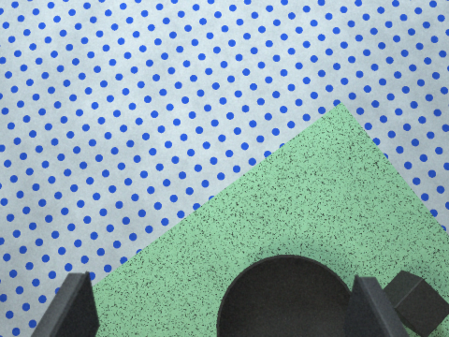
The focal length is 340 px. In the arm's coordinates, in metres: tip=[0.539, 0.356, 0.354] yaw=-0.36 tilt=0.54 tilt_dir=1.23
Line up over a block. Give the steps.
Block: pixel (416, 303)
Spot straight below the gripper: (226, 225)
Error right in the picture ≈ 0.196 m
Error up in the picture ≈ -0.075 m
Picture right, in the arm's axes = (cos(yaw), sin(yaw)) = (cos(-0.36), sin(-0.36)) = (0.936, -0.352)
Picture up, in the arm's axes = (-sin(yaw), cos(yaw)) = (0.352, 0.936)
Move = error right × picture right + error up × picture up = 0.196 × (0.936, -0.352) + (-0.075) × (0.352, 0.936) = (0.157, -0.139) m
Goal = tip + move = (0.539, 0.356) + (0.157, -0.139) = (0.696, 0.217) m
Length of the move = √(0.157² + (-0.139)²) = 0.210 m
Lined up before the move (within 0.02 m)? 0.210 ≥ 0.02, so no
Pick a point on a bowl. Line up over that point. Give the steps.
Bowl: pixel (284, 300)
Spot straight below the gripper: (226, 225)
Error right in the picture ≈ 0.067 m
Error up in the picture ≈ -0.085 m
Picture right, in the arm's axes = (cos(yaw), sin(yaw)) = (cos(-0.36), sin(-0.36)) = (0.936, -0.352)
Picture up, in the arm's axes = (-sin(yaw), cos(yaw)) = (0.352, 0.936)
Move = error right × picture right + error up × picture up = 0.067 × (0.936, -0.352) + (-0.085) × (0.352, 0.936) = (0.033, -0.103) m
Goal = tip + move = (0.539, 0.356) + (0.033, -0.103) = (0.572, 0.253) m
Length of the move = √(0.033² + (-0.103)²) = 0.108 m
Lined up before the move (within 0.02 m)? 0.108 ≥ 0.02, so no
